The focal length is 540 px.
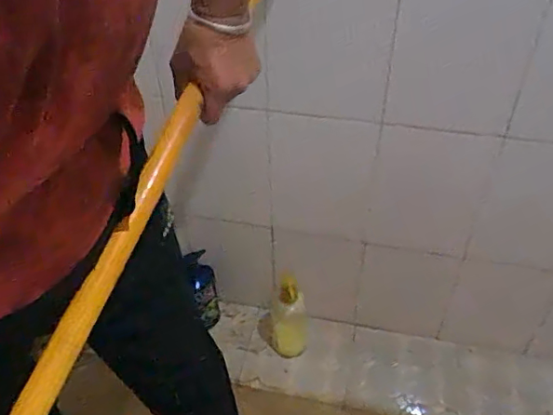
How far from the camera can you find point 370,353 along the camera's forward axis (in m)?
1.298

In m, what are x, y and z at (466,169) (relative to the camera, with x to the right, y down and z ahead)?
(0.378, -0.075, 1.070)

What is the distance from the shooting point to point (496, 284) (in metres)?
1.386

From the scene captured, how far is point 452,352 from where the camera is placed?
1345mm

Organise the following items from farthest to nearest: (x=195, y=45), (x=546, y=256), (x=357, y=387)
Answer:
(x=357, y=387), (x=546, y=256), (x=195, y=45)

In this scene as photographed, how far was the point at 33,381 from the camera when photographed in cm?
44.7

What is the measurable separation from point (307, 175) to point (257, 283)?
32.9 cm

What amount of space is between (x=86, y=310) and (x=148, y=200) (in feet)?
0.378

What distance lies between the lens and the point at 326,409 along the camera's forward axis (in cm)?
121.8

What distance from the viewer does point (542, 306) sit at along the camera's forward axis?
1.282 metres

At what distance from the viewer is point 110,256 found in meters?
0.492

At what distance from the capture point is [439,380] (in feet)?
4.276

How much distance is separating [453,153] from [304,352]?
0.582 m

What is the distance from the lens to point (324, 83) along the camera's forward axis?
90.8 centimetres

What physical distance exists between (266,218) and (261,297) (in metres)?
0.208

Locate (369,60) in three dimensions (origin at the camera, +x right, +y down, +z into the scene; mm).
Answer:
(150, -238, 870)

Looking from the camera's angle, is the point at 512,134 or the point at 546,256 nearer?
the point at 512,134

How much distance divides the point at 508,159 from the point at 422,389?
0.623 m

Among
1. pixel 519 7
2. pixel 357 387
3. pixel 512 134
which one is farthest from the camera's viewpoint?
pixel 357 387

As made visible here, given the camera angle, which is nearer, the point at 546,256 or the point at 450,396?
the point at 546,256

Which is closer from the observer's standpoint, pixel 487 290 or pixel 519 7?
pixel 519 7

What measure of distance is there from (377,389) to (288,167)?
1.879ft

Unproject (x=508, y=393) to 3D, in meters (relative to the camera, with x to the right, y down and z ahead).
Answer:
(0.561, 0.448, 1.300)
